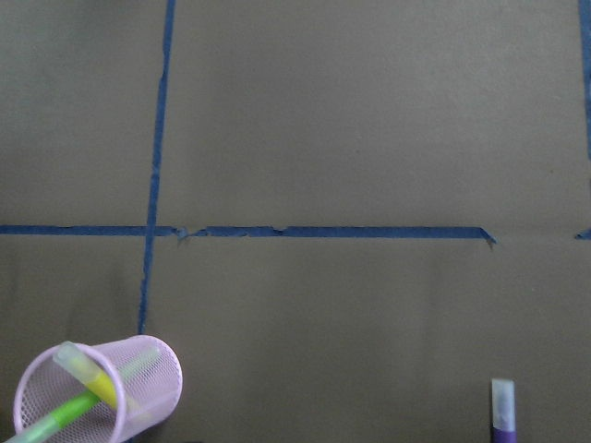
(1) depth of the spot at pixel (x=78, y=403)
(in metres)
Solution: Depth: 0.314 m.
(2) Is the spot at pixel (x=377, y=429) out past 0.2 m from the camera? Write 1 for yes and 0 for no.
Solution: 1
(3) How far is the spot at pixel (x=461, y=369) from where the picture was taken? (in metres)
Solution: That's 0.342 m.
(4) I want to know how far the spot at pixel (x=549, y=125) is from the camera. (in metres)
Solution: The depth is 0.358 m.
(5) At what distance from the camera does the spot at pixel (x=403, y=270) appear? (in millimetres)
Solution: Close to 364 mm.
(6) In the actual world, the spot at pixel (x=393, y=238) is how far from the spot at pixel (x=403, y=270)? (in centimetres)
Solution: Around 2.9 cm.
